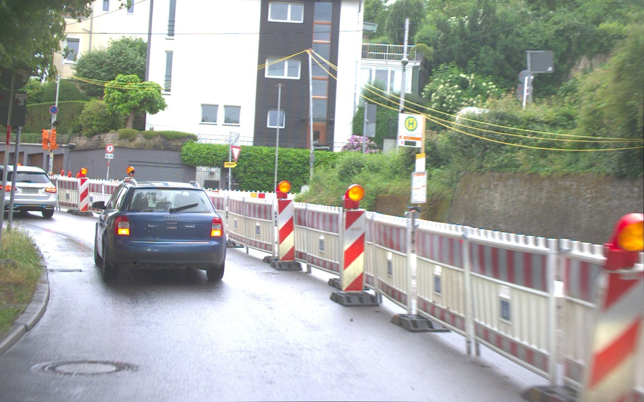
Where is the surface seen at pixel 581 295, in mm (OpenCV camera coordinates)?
(1743, 653, 7653)

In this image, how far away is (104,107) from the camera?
184 feet

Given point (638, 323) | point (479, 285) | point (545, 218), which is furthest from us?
point (545, 218)

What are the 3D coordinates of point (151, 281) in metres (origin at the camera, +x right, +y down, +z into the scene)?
(-2.36, 1.17, 16.07)

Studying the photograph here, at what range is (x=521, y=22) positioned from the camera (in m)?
57.6

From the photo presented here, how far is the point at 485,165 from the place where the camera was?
3086 cm

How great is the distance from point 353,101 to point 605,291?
163 feet

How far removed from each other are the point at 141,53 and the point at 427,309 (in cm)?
5851

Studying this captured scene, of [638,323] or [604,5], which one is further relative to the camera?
[604,5]

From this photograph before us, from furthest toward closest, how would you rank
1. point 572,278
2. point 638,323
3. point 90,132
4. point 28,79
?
point 90,132 → point 28,79 → point 572,278 → point 638,323

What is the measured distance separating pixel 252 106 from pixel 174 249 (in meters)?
41.6

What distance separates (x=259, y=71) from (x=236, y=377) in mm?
48611

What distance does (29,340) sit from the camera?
10242 millimetres

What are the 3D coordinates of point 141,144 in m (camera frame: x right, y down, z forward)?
(-8.28, -2.42, 53.28)

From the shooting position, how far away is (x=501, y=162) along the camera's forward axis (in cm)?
3014

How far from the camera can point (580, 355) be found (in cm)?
775

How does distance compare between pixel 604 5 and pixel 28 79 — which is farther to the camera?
pixel 604 5

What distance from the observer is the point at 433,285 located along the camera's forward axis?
457 inches

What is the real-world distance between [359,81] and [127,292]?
42.9 m

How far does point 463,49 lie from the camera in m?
58.1

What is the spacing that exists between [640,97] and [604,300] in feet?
53.6

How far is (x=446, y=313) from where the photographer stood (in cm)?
1097

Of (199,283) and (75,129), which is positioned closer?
(199,283)
